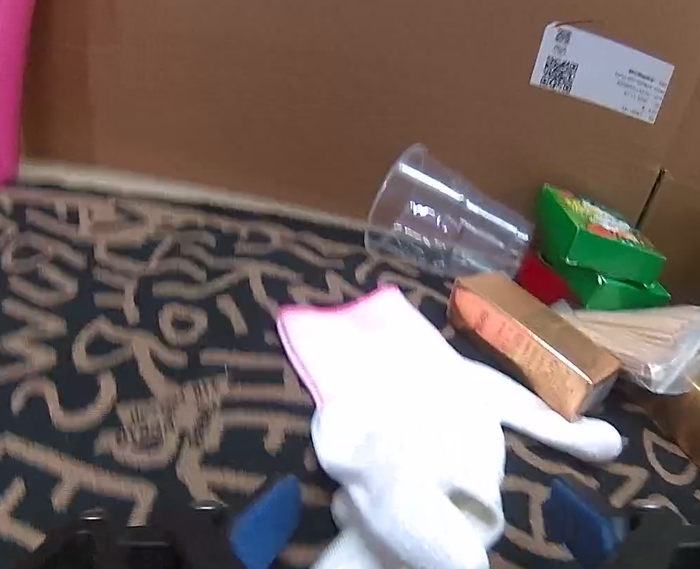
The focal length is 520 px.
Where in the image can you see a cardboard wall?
(361,23)

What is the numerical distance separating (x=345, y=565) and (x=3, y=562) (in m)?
0.11

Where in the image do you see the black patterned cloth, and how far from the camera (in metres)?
(48, 337), 0.196 metres

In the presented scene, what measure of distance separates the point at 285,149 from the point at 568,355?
210 mm

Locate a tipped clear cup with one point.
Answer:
(447, 225)

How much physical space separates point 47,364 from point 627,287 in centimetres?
28.3

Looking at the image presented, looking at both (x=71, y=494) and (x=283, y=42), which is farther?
(x=283, y=42)

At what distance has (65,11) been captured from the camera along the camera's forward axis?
0.937ft

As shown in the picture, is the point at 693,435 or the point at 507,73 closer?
the point at 693,435

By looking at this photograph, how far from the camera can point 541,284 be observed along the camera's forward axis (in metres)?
0.29

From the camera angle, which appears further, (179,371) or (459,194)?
(459,194)

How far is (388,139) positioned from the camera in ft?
1.00

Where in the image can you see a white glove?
[411,441]

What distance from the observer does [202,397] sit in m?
0.18

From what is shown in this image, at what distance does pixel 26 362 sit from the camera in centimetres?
18.1

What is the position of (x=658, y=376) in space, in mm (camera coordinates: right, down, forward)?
(127, 36, 185)

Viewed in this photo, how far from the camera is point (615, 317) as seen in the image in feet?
0.78

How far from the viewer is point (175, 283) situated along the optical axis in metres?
0.24

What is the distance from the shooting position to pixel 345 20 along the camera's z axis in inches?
10.67

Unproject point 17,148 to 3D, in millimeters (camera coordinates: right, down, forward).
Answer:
(-241, -105, 310)

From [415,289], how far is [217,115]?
0.556 ft
